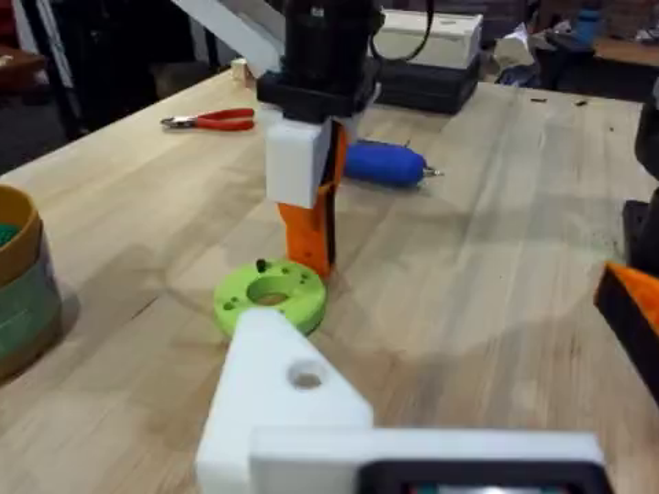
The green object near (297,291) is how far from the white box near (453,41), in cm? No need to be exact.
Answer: 54
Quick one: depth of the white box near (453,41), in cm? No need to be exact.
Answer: 76
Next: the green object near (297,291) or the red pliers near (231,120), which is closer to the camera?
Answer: green object
